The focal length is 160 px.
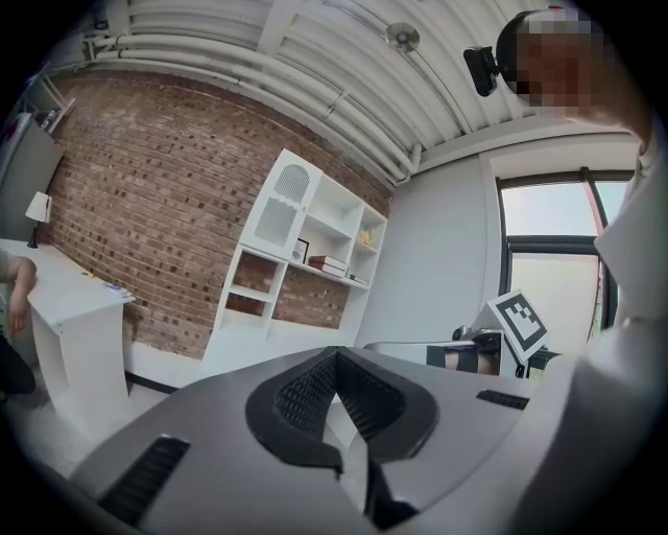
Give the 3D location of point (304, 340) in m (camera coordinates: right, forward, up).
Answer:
(-0.222, 1.081, -0.528)

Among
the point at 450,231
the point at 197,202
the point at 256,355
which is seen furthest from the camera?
the point at 450,231

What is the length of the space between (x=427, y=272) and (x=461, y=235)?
1.366ft

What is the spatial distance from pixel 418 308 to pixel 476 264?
1.826ft

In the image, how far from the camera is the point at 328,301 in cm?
143.3

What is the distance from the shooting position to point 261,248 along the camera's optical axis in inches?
32.23

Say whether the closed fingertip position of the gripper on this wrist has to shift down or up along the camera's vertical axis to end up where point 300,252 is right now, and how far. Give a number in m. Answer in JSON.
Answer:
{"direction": "up", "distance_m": 0.170}

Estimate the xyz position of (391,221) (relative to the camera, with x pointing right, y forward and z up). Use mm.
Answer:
(658, 1721, 539)

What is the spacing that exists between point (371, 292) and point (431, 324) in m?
0.676

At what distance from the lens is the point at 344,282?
1.181 m

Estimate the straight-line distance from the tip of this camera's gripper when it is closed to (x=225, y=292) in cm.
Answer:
85.5

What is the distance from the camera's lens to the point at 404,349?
130 millimetres

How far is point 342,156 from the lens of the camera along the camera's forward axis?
1487 mm

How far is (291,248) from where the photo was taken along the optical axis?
2.986 feet

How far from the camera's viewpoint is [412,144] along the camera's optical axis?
4.902ft

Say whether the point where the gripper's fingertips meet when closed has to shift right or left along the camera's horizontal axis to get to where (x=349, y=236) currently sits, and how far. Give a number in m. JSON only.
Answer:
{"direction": "right", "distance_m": 0.099}

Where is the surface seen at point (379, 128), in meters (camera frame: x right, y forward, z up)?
(0.498, 1.388, 1.561)

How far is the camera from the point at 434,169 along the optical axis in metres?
1.443

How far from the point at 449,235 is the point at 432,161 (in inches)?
36.70

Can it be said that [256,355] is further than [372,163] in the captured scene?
No

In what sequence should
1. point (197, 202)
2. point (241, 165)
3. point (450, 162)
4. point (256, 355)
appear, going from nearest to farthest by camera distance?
point (256, 355), point (197, 202), point (241, 165), point (450, 162)

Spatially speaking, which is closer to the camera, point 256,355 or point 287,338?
point 256,355

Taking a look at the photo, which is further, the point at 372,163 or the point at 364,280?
the point at 372,163

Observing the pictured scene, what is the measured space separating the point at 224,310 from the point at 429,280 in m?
1.537

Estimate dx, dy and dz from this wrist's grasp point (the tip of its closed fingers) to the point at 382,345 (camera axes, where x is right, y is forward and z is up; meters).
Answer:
(0.038, 0.029, -0.021)

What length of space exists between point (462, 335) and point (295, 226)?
3.033ft

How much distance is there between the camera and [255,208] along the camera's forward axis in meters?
0.788
